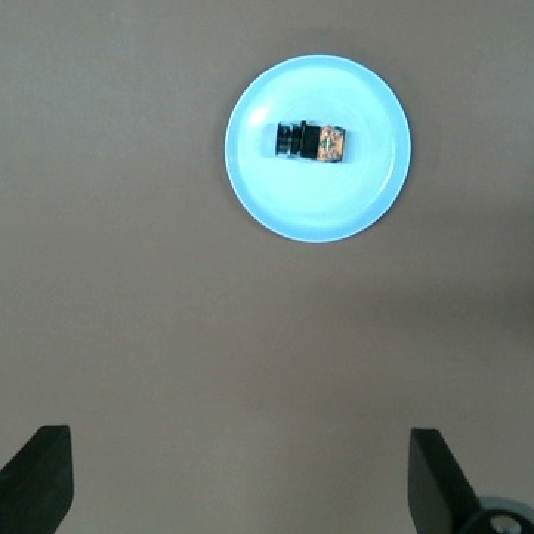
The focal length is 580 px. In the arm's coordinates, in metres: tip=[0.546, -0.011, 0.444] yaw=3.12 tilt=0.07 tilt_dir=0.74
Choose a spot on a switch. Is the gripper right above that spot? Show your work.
Switch: pixel (314, 141)
Where the gripper would land: (288, 244)
Offset right in the picture ≈ 0.029 m
Offset up in the picture ≈ 0.106 m
Picture right, in the arm's axes = (cos(yaw), sin(yaw)) = (cos(3.12), sin(3.12)) = (-1.000, 0.022)
Picture up, in the arm's axes = (-sin(yaw), cos(yaw)) = (-0.022, -1.000)
Move = offset right × picture right + offset up × picture up = 0.029 × (-1.000, 0.022) + 0.106 × (-0.022, -1.000) = (-0.031, -0.105) m
Goal = tip + move = (0.546, -0.011) + (-0.031, -0.105) = (0.515, -0.116) m
Distance to move = √((-0.031)² + (-0.105)²) = 0.109 m
Lined up (within 0.02 m)? 0.109 ≥ 0.02, so no
